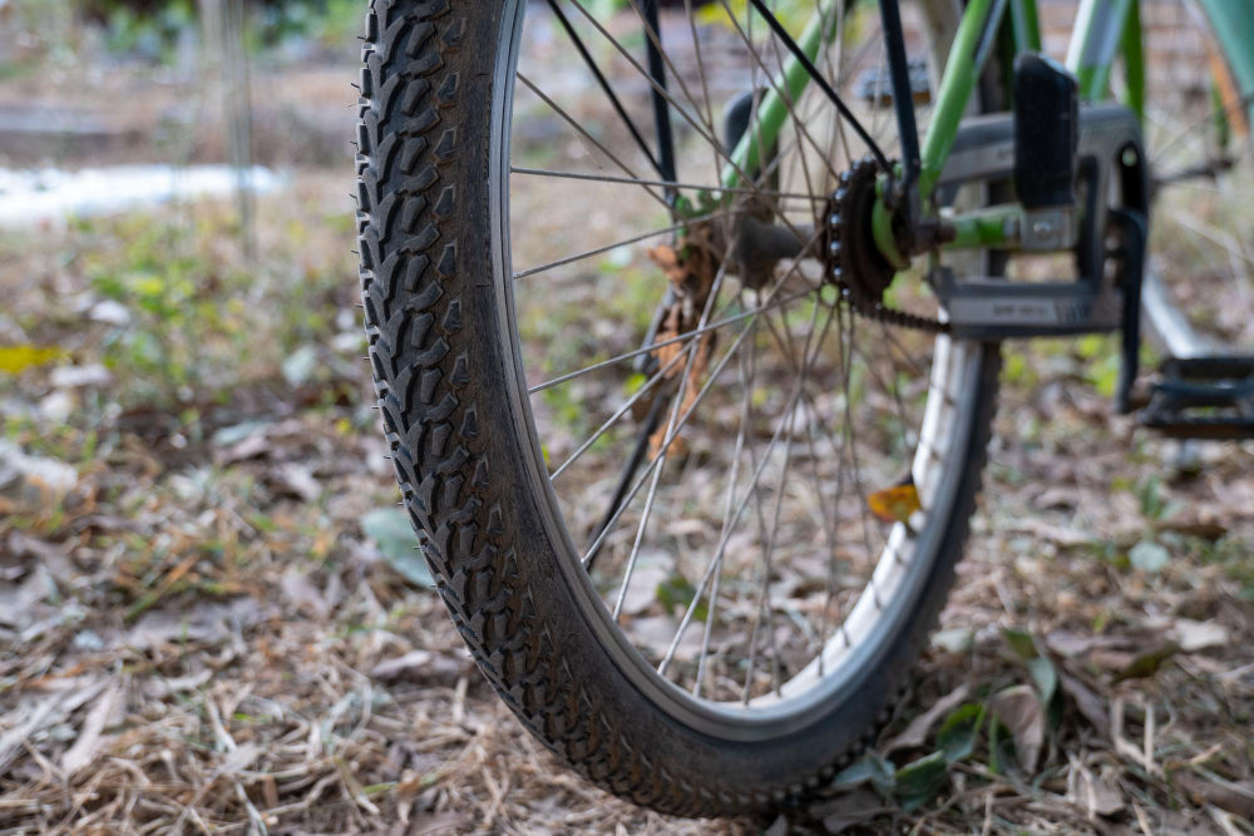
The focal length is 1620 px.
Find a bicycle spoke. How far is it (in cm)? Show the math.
Position in the image: (672, 186)
Edge pixels: (512, 171), (823, 201)
Size in the image = sqrt((823 - 512)**2 + (201 - 171)**2) = 312 px
True size ~ 17.0 cm
Distance from the camera = focal length * true size / size in the image = 1620 * 17.0 / 312 = 88.3 cm
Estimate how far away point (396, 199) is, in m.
0.718
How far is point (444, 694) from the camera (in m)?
1.011
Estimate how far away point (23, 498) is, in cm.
117.3
